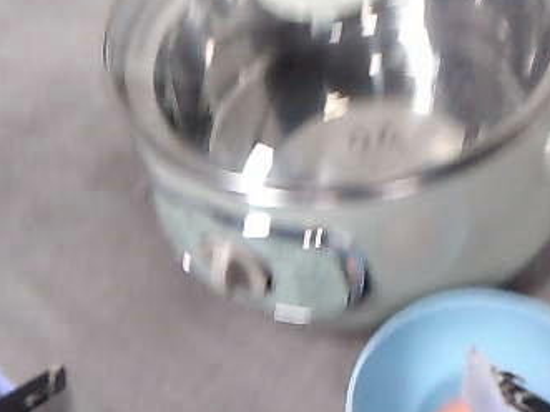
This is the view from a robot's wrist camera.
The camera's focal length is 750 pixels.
Question: If we want the gripper farther from the blue plate @ x=407, y=369, do we nudge it right or left?
Answer: Left.

Question: Are the gripper's fingertips right or left of the lid from this viewpoint?
Answer: Left.

Question: To head to the blue plate @ x=407, y=369, should the lid move down or up in the image?
Answer: Down.

